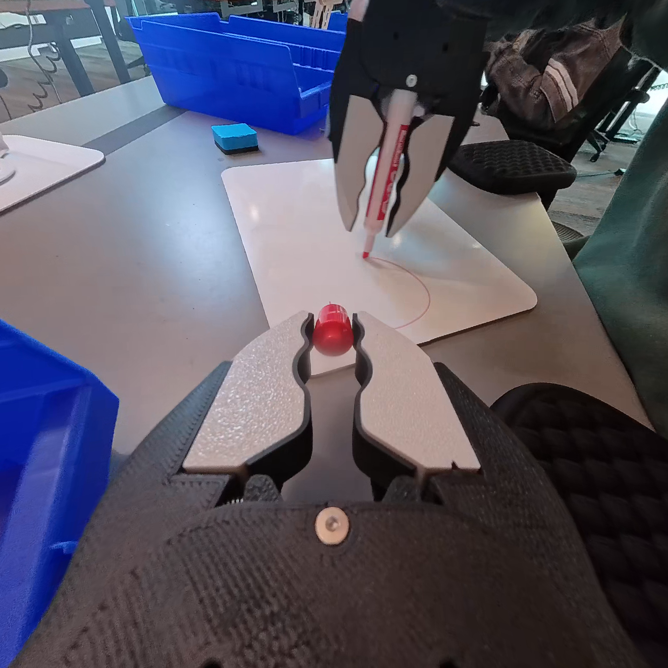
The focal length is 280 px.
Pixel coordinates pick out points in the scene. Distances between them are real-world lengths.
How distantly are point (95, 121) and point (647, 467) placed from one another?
28.40 inches

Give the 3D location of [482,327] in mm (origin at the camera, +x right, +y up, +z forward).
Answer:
(118, 5, 223)

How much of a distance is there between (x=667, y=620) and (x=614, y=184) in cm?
326.6

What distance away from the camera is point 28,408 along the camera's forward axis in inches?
4.67

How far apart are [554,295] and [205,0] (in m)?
3.673

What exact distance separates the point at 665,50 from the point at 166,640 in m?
0.442

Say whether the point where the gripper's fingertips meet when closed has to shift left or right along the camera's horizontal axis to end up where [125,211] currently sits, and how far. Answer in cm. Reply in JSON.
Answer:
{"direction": "left", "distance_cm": 21.5}

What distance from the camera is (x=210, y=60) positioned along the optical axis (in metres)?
0.413

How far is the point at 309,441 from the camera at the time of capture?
78 millimetres

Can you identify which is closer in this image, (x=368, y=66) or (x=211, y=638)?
(x=211, y=638)

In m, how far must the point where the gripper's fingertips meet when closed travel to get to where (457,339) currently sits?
0.118

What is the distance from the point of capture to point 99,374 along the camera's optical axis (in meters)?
0.176

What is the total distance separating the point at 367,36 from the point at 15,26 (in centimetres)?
210.5

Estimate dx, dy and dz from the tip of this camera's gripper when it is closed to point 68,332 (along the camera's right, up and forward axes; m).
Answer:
(-0.182, -0.008, 0.049)

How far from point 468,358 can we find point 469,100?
172mm

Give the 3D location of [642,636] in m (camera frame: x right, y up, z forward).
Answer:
(0.116, -0.114, 0.106)

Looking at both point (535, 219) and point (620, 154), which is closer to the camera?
point (535, 219)

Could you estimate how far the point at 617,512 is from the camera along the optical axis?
13.2 centimetres

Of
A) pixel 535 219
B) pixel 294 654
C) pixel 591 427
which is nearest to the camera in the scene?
pixel 294 654

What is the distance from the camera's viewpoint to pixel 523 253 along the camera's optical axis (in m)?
0.289

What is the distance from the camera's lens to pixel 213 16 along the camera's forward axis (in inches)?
20.71

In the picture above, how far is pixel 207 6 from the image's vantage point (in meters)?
2.388

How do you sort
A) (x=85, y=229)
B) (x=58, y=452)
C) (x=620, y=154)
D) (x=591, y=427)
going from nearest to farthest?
(x=58, y=452) < (x=591, y=427) < (x=85, y=229) < (x=620, y=154)

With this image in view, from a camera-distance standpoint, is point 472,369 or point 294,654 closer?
point 294,654

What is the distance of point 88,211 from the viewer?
0.931 feet

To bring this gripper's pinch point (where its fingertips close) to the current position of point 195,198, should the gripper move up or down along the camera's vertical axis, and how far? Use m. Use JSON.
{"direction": "up", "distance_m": 0.142}

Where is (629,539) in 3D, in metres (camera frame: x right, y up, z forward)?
(0.132, -0.092, 0.125)
